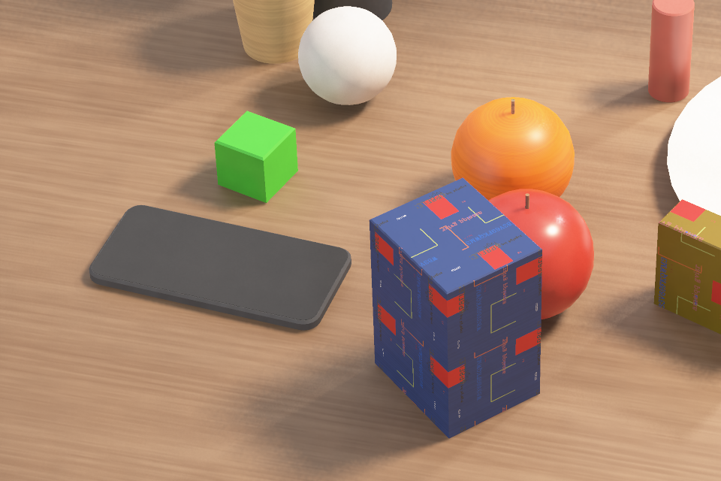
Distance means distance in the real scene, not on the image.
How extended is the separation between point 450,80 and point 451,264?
1.128 ft

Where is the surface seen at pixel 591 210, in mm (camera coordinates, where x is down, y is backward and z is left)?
(-20, -1714, -150)

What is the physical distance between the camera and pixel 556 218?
159.6 cm

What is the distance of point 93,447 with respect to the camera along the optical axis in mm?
1564

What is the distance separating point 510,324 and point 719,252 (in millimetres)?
143

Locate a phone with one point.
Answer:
[221,267]

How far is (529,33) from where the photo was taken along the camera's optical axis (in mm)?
1861

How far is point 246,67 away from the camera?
1.842 meters

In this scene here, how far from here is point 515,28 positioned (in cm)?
186.6

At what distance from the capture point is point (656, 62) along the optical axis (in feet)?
5.837

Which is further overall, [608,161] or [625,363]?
[608,161]

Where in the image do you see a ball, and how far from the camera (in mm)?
(347,55), 1759 mm

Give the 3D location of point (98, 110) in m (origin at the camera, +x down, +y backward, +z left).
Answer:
(-0.089, -1.810, 0.180)

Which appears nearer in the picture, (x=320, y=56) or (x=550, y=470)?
(x=550, y=470)

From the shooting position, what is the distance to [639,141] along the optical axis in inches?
69.51

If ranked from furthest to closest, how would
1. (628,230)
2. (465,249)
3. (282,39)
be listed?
1. (282,39)
2. (628,230)
3. (465,249)

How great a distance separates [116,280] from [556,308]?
0.917ft

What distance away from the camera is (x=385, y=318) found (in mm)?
1570

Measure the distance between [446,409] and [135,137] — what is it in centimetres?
35.6
